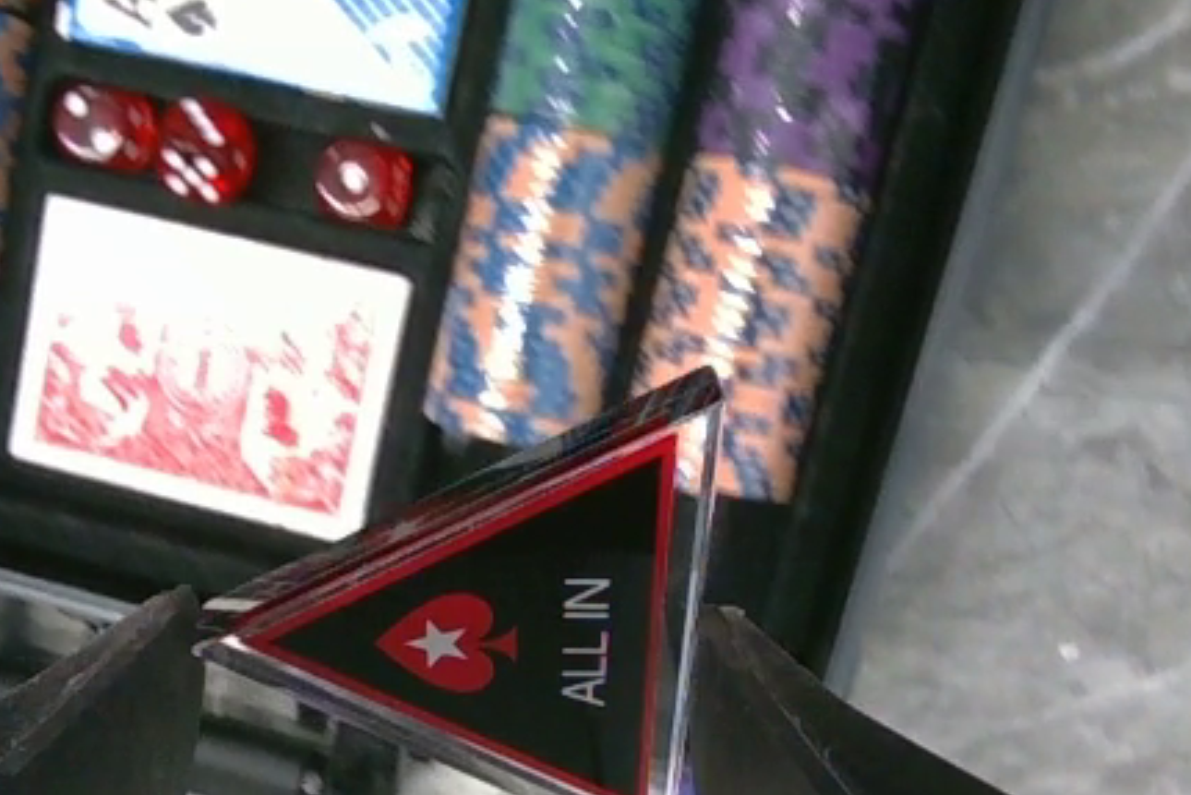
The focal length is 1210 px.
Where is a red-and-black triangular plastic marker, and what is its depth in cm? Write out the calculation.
Pixel: (480, 630)
Endpoints: (291, 565), (690, 612)
Apparent size = sqrt((690 - 291)**2 + (612 - 565)**2) = 402 px
Real size ~ 4.9 cm
Distance from the camera = focal length * real size / apparent size = 1210 * 4.9 / 402 = 14.7 cm
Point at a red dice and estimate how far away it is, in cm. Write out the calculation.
Pixel: (366, 173)
Endpoints: (316, 174), (412, 190)
Apparent size = sqrt((412 - 316)**2 + (190 - 174)**2) = 97 px
Real size ~ 2.2 cm
Distance from the camera = focal length * real size / apparent size = 1210 * 2.2 / 97 = 27.4 cm
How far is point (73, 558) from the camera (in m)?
0.284
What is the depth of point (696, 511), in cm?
13.8
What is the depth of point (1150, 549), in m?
0.290
